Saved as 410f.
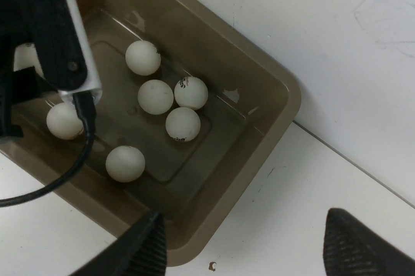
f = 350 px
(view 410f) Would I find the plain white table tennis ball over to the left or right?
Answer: left
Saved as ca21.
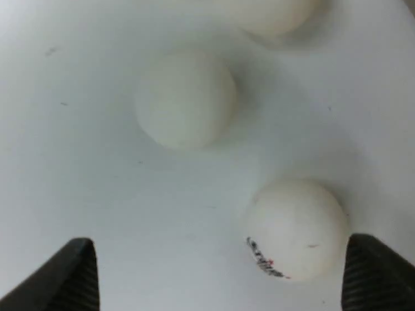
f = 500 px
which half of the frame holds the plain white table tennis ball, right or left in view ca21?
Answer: right
